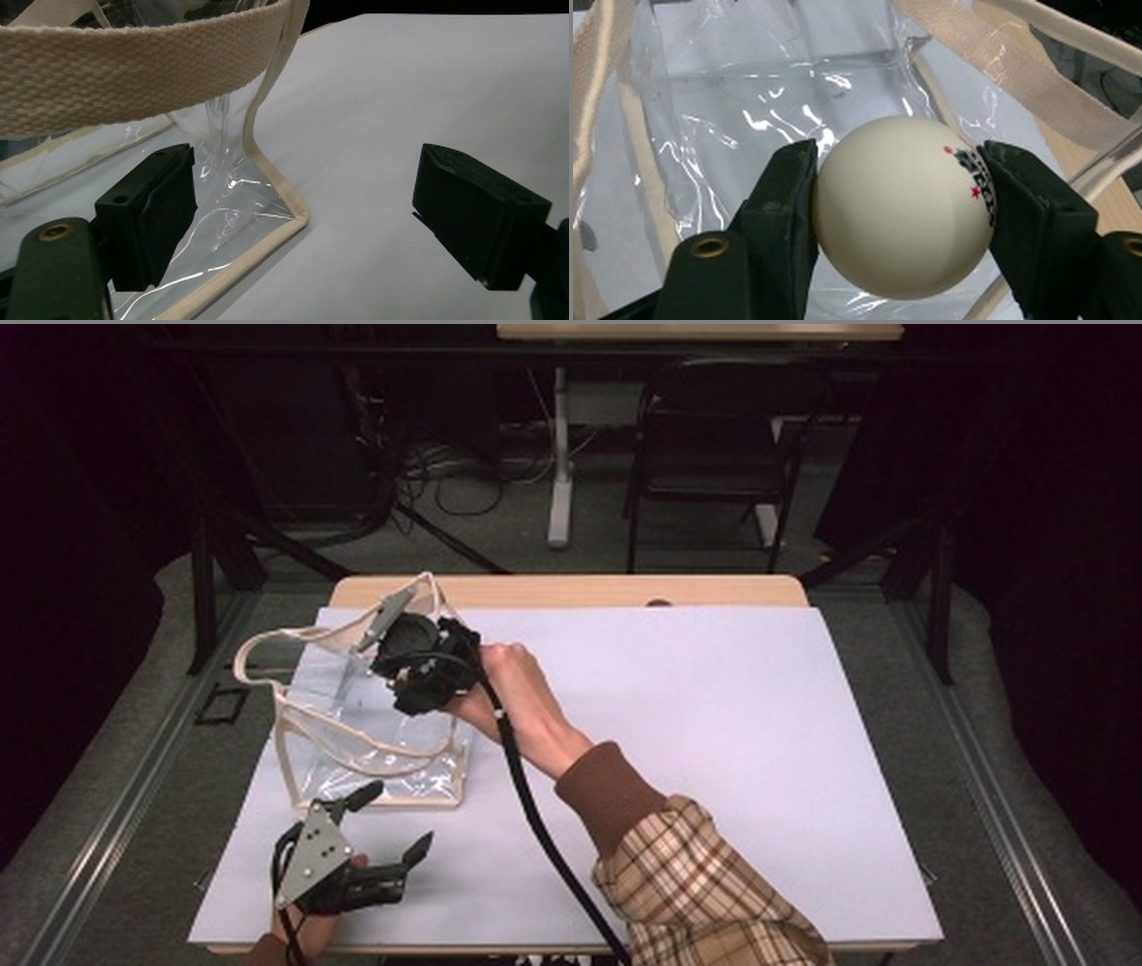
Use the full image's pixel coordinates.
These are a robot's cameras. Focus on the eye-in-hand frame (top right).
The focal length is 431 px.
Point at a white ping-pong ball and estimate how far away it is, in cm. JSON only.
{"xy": [900, 204], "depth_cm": 7.8}
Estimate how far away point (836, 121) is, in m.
0.35
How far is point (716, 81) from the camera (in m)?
0.33
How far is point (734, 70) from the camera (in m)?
0.33
